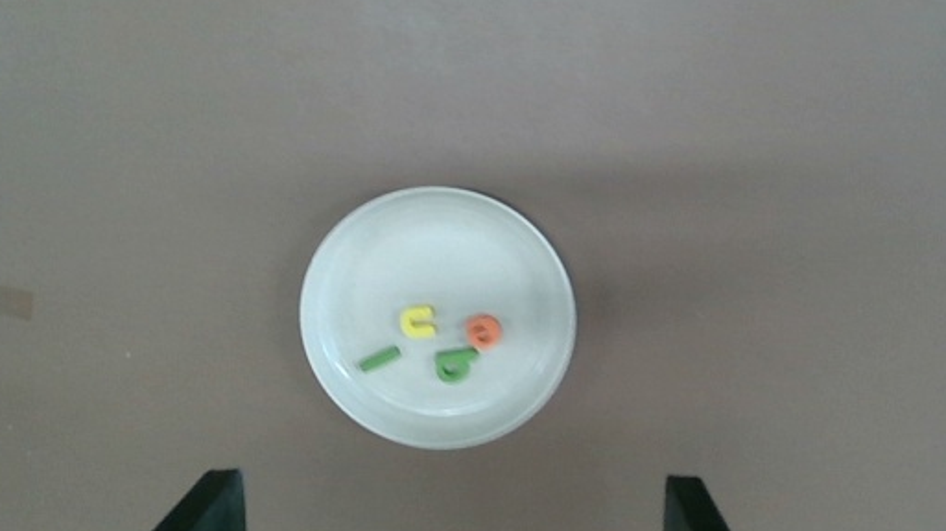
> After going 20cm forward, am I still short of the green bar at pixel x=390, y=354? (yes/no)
yes
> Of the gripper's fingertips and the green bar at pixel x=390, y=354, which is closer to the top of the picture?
the green bar at pixel x=390, y=354
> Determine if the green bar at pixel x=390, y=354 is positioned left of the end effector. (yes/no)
yes
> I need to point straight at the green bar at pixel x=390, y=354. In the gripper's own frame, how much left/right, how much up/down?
7.5cm left and 7.8cm down
